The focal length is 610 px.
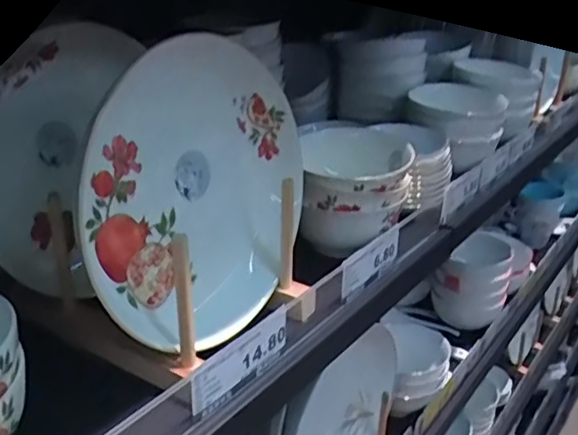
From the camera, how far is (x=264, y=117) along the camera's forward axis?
1.515 feet

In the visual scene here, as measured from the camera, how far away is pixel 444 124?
65.9 cm

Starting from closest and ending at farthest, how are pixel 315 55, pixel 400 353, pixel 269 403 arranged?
pixel 269 403, pixel 400 353, pixel 315 55

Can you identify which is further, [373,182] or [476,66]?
[476,66]

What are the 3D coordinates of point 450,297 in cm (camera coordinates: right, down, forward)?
(23.5, 11.7, 89.4)

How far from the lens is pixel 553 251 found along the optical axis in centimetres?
104.9

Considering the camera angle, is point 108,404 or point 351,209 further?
point 351,209

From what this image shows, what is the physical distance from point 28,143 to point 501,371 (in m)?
0.98

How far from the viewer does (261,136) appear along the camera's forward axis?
0.47m

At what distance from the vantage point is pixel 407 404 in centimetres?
73.7

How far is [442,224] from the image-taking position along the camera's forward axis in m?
0.62

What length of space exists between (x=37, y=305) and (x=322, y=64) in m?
0.48

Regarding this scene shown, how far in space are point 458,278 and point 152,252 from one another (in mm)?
572

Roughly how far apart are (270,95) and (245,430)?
0.34 meters

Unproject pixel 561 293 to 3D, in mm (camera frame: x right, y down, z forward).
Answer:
(612, 171, 1381)

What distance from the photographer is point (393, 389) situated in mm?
728

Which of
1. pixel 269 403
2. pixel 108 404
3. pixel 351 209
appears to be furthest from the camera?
pixel 269 403

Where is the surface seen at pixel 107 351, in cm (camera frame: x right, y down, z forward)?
(-12.2, 9.0, 41.3)

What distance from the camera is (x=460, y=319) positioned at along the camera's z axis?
919mm

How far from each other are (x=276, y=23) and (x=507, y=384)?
83.3cm

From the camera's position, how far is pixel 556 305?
138.1 centimetres

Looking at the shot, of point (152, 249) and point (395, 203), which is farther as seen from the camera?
point (395, 203)

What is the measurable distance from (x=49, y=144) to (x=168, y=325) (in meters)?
0.17
